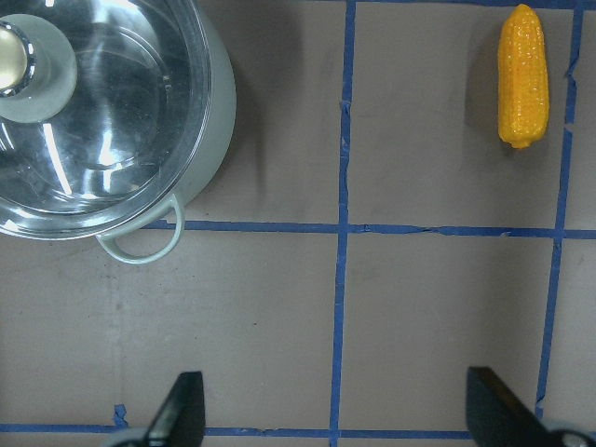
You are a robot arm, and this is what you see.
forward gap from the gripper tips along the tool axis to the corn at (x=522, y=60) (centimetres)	27.3
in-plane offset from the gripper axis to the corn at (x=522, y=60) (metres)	right by 0.203; up by 0.192
